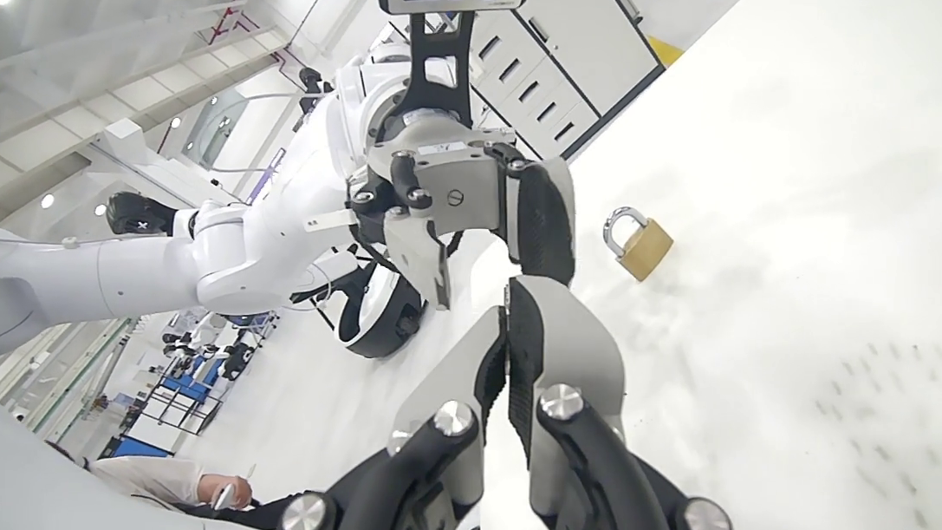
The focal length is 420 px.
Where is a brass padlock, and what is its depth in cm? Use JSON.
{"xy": [643, 247], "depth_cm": 34.1}
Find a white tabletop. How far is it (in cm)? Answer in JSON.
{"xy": [841, 128], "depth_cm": 27.4}
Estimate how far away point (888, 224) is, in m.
0.221
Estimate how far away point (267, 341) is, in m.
5.549
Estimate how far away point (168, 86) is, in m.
4.608
